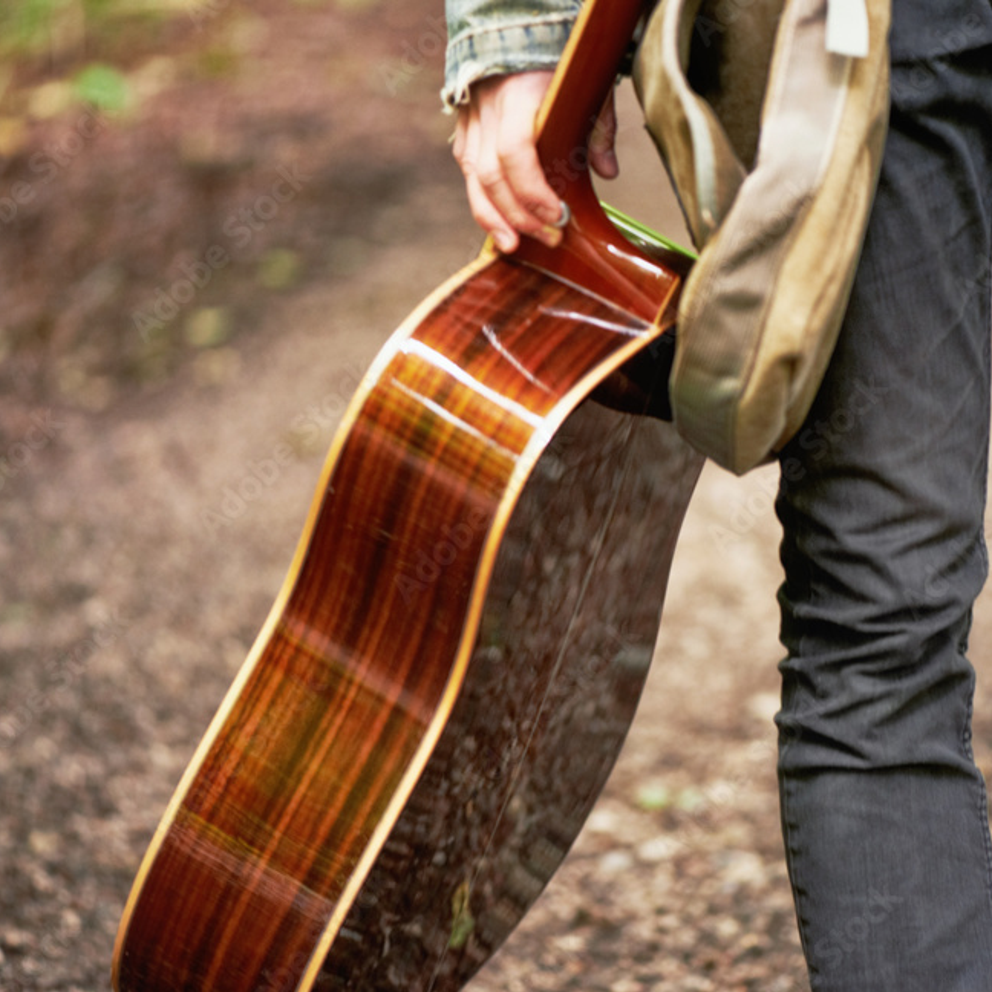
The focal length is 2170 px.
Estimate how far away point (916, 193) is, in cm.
137.0
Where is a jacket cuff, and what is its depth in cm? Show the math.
Position in the image: (501, 54)
Opposite edges: (444, 77), (576, 19)
Span in the image = sqrt((576 - 444)^2 + (77 - 19)^2) = 144 px
Physical span: about 9.5 cm
Distance from the camera = focal length * physical span / span in the image = 2170 * 9.5 / 144 = 143.2 cm
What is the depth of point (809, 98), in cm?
130.0
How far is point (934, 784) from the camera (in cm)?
139.8
